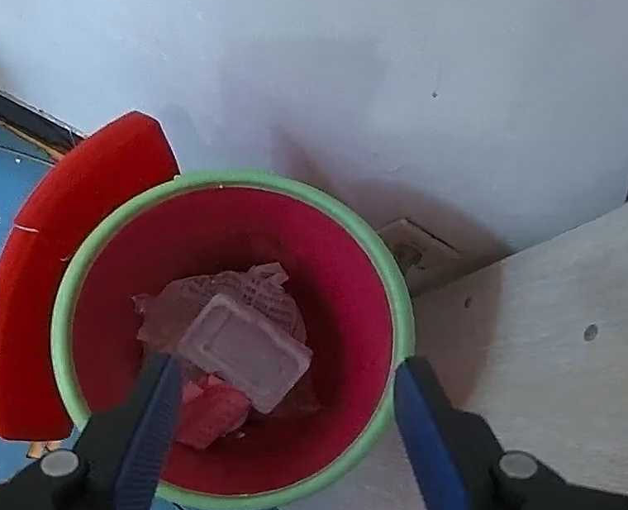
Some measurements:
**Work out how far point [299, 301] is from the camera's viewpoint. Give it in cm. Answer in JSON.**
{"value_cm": 52.9}

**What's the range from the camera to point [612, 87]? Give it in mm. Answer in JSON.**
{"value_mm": 277}

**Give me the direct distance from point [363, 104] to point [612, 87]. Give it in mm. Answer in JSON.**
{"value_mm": 204}

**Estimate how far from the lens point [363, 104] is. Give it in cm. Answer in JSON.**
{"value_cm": 40.8}

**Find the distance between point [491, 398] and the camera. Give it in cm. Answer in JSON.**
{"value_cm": 38.8}

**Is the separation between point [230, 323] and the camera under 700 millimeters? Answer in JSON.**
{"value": true}

